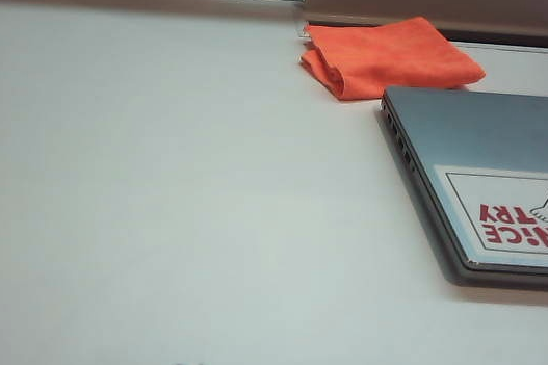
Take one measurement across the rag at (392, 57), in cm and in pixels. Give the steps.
Real size: about 17.3 cm
Edges: (303, 64), (465, 53)
Size in the image = sqrt((465 - 303)^2 + (64 - 53)^2) = 162 px
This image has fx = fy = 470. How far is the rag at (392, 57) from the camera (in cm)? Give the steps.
Depth = focal length * real size / size in the image = 470 * 17.3 / 162 = 50.2 cm
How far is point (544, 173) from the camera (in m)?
0.344
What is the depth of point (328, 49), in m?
0.529
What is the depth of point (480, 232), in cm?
28.8
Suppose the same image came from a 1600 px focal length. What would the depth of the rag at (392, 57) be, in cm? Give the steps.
Depth = focal length * real size / size in the image = 1600 * 17.3 / 162 = 170.9 cm
